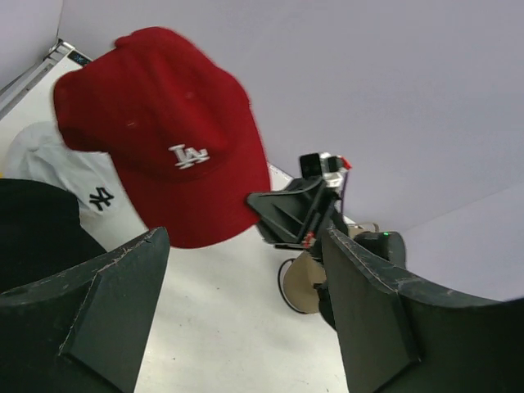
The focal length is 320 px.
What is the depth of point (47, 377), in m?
0.070
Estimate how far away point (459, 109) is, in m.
0.762
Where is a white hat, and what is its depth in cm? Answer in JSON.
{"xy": [37, 155], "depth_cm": 45.2}
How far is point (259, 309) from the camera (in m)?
0.725
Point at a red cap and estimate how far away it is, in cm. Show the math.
Location: (153, 104)
Endpoints: (98, 58), (257, 219)
Span in the image = √((257 - 98)² + (219 - 58)²) = 226 px
Physical span ≈ 22.1 cm
Distance = focal length × physical span / span in the image = 320 × 22.1 / 226 = 31.3 cm
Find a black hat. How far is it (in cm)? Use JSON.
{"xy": [44, 241], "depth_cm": 40.7}
